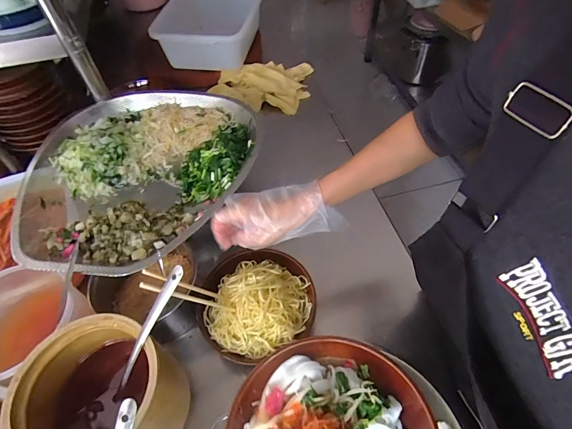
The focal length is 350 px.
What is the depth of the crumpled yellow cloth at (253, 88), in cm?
99.1
